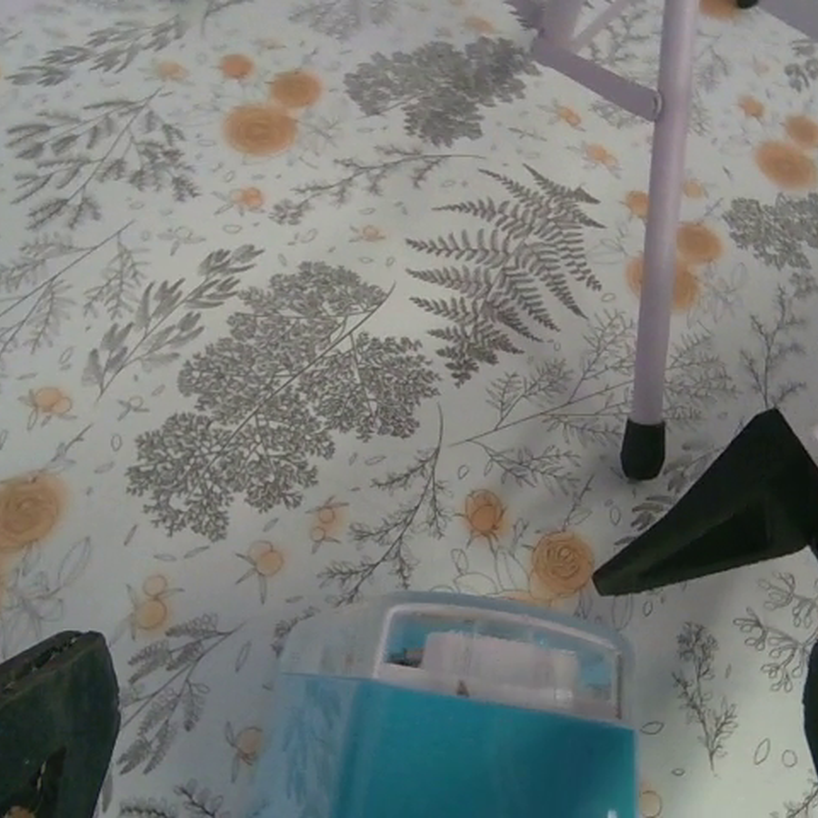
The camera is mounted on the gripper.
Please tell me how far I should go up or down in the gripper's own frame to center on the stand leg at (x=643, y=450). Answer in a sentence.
It's 83 mm down in the gripper's frame.
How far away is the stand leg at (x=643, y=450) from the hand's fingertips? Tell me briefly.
Close to 246 mm.
